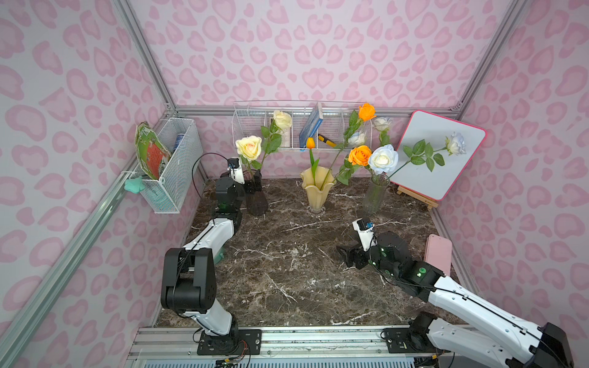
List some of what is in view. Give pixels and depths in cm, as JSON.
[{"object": "yellow utility knife", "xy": [323, 138], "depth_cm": 99.8}]
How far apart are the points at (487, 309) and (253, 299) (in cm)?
68.5
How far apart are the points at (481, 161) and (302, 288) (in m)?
0.850
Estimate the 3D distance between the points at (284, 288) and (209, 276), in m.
0.440
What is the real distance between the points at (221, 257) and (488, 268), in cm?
103.3
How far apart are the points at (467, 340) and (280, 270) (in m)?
0.604
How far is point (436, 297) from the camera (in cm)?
51.1
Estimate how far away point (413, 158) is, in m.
0.871
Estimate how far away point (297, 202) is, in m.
1.130
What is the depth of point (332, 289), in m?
0.860
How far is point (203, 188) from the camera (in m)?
1.251
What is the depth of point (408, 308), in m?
0.816
